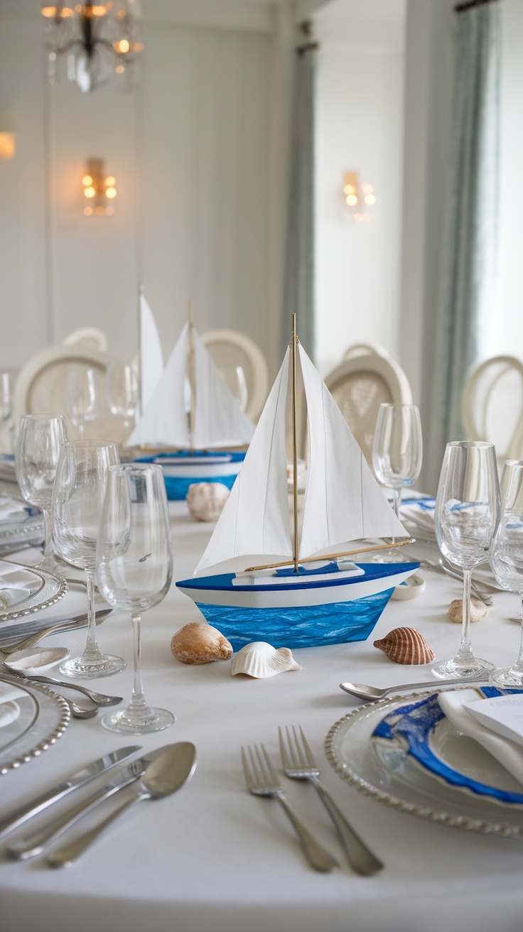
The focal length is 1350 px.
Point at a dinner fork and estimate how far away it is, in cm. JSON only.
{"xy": [310, 771], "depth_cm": 96.7}
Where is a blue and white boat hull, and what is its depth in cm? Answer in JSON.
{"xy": [298, 604], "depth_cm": 119.0}
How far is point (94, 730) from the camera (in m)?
1.044
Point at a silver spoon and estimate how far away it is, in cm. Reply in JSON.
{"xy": [403, 687], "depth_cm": 110.4}
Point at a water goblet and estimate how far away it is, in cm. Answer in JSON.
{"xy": [135, 571], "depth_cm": 101.6}
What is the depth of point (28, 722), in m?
1.014
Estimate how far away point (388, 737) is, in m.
1.000
